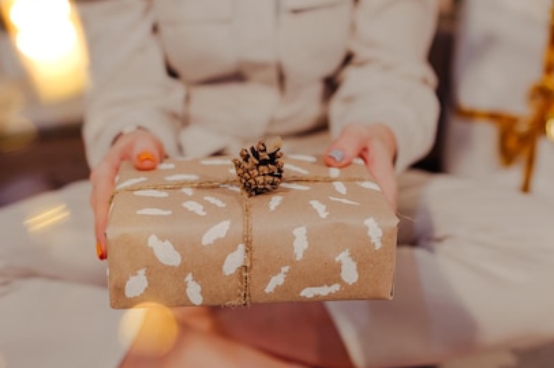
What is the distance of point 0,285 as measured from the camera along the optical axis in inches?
39.9

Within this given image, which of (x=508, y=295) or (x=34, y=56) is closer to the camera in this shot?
(x=508, y=295)

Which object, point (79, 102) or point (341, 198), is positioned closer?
point (341, 198)

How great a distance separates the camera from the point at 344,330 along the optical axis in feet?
3.36

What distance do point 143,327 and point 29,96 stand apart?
96cm

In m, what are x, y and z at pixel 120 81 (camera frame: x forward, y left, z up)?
(1.10, 0.20, 0.13)

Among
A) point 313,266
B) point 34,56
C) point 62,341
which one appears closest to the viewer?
point 313,266

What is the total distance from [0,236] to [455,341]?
57cm

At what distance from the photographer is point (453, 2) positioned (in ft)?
5.31

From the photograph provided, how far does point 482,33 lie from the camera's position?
4.77ft

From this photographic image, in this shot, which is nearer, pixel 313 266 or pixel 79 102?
pixel 313 266

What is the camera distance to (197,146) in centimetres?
110

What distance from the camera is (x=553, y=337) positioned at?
1.05 meters

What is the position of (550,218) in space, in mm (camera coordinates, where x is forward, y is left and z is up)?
(1039, -331, -42)

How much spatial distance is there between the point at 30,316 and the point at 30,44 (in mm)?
974

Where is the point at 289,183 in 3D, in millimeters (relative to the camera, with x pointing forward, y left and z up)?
(759, -12, 1)

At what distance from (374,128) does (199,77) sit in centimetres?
29

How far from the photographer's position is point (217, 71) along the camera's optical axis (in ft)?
3.71

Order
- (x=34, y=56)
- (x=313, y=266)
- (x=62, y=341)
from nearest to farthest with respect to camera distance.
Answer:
(x=313, y=266) → (x=62, y=341) → (x=34, y=56)

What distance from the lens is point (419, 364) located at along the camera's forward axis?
1.07 metres

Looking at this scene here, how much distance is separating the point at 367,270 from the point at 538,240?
39 cm

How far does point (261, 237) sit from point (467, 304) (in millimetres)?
414

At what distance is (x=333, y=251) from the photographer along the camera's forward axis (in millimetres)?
698
